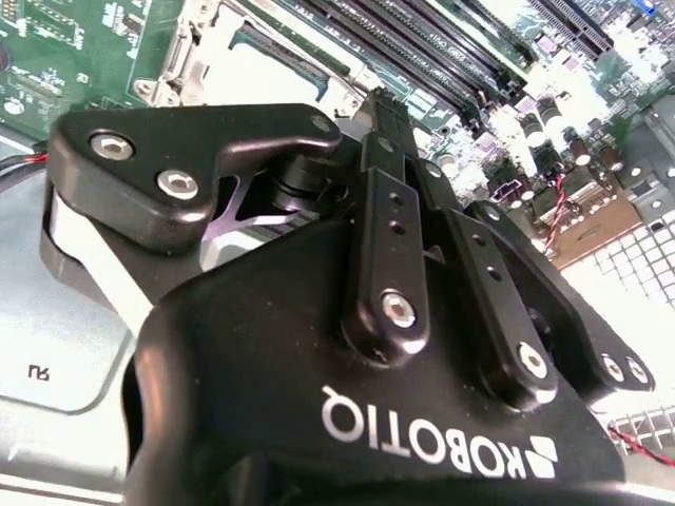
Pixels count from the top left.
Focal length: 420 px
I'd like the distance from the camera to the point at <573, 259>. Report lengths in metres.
0.207
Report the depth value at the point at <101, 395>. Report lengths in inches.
6.9
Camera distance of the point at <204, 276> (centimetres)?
6.3
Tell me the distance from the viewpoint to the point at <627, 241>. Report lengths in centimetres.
18.8
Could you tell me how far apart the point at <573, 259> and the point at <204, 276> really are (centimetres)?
19.9
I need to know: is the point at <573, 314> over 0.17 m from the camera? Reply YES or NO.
NO
